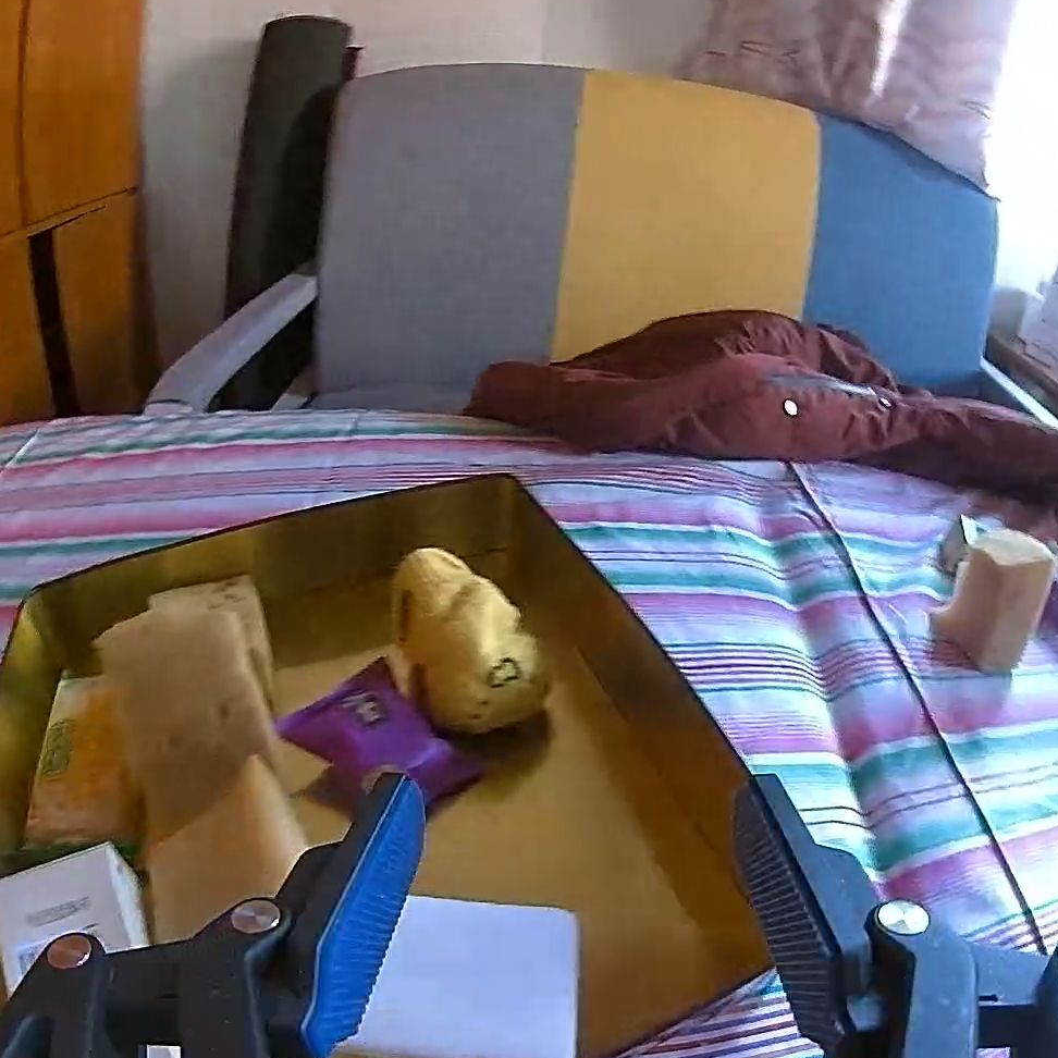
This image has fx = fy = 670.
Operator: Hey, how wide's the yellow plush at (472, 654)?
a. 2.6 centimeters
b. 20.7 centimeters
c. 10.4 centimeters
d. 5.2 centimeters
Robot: d.
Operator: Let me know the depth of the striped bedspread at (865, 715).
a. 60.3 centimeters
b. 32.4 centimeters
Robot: b.
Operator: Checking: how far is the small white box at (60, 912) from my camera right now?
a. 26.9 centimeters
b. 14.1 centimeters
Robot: b.
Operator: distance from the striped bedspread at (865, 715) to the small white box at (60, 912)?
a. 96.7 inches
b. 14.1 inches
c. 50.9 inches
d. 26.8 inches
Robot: b.
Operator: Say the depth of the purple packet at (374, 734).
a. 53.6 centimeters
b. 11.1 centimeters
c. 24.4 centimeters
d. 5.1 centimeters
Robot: c.
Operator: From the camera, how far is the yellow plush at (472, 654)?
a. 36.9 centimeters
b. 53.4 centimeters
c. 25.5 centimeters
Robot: c.
